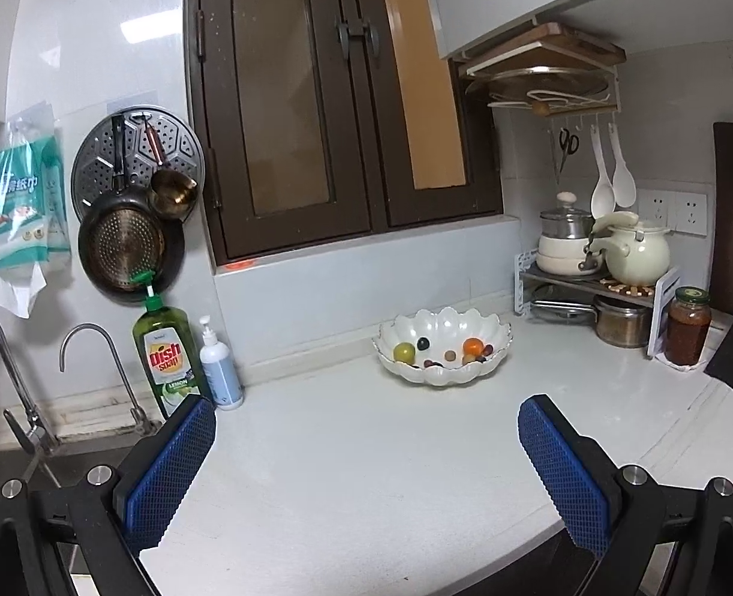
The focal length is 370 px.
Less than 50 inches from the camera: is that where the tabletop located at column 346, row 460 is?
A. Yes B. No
A
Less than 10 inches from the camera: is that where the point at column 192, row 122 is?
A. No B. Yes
A
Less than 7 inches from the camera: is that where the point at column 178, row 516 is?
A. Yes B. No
B
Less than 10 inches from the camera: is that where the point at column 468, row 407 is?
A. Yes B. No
B
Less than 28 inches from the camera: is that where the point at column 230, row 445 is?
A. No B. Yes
B
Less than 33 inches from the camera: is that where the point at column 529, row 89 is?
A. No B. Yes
B
